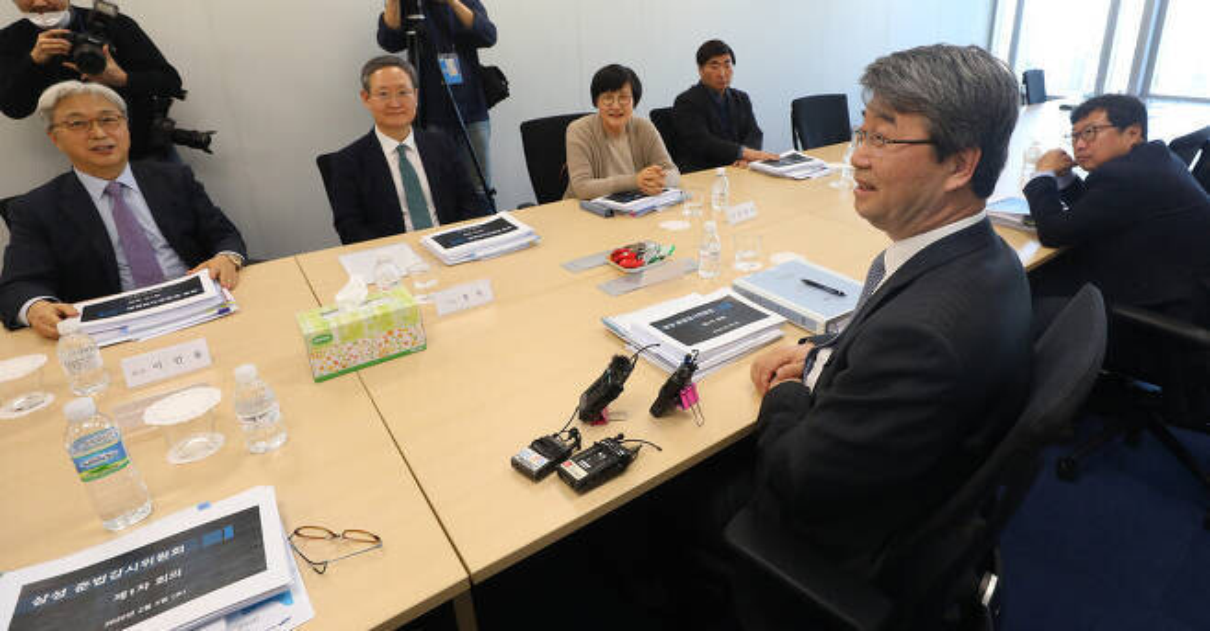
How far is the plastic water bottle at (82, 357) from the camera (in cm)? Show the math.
Edges: (64, 320), (97, 397)
Actual size ≈ 20.3 cm
Size in the image = √((97 − 64)² + (397 − 320)²) = 84 px
Focal length ≈ 620 px
Distance from the camera = focal length × actual size ÷ size in the image = 620 × 20.3 ÷ 84 = 149.8 cm
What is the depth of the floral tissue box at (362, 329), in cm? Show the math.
Edges: (304, 350), (422, 316)
Actual size ≈ 30.2 cm
Size in the image = √((422 − 304)² + (350 − 316)²) = 123 px
Distance from the camera = focal length × actual size ÷ size in the image = 620 × 30.2 ÷ 123 = 152.2 cm
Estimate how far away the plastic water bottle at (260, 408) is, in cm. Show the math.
Edges: (243, 364), (271, 450)
Actual size ≈ 18.6 cm
Size in the image = √((271 − 243)² + (450 − 364)²) = 90 px
Distance from the camera = focal length × actual size ÷ size in the image = 620 × 18.6 ÷ 90 = 128.1 cm
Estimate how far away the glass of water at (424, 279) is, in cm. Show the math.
Edges: (422, 260), (422, 302)
Actual size ≈ 13.8 cm
Size in the image = 302 − 260 = 42 px
Distance from the camera = focal length × actual size ÷ size in the image = 620 × 13.8 ÷ 42 = 203.7 cm
